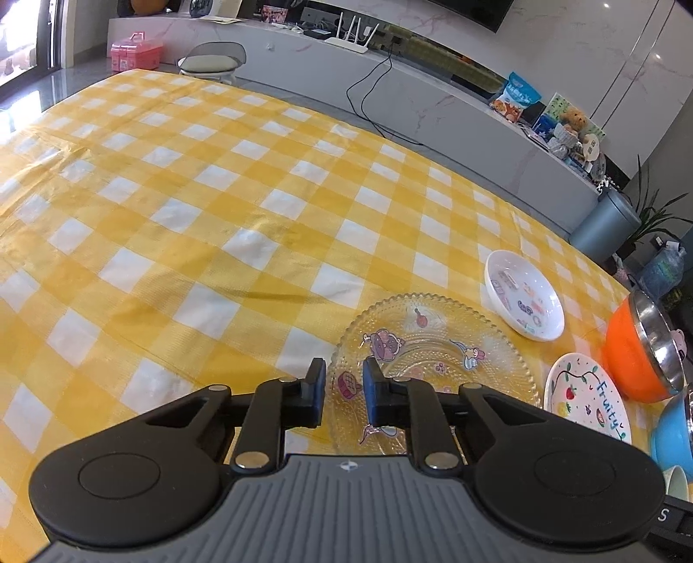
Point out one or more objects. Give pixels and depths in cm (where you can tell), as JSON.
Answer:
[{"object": "pale cup", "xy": [676, 481]}, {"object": "yellow checked tablecloth", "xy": [217, 208], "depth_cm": 20.8}, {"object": "pink box", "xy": [137, 51], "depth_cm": 102.4}, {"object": "blue bowl", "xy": [671, 438]}, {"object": "grey stool", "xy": [212, 63], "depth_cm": 92.1}, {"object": "grey bin", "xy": [604, 225], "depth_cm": 115.5}]

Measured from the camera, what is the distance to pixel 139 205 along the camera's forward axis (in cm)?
18.7

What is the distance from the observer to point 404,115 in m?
1.286

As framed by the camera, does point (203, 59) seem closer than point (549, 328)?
No

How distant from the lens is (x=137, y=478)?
0.046 meters

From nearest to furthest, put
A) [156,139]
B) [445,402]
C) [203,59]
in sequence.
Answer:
[445,402]
[156,139]
[203,59]

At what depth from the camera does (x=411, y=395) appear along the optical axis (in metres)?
0.094

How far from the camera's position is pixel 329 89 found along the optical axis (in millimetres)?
1270

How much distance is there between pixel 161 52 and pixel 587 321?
2.080 meters

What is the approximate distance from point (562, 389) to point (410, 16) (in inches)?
65.01

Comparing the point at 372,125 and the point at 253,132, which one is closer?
the point at 253,132

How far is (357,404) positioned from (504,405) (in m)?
0.081

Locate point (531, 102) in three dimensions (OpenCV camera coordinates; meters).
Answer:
(0.906, -0.918, 1.207)

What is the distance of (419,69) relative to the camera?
1256mm

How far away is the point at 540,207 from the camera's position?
1.394 m

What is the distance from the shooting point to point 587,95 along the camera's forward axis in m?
1.072

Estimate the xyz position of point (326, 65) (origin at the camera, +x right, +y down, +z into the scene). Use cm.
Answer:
(-9.3, -99.7, 118.8)

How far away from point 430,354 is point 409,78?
137.2 centimetres
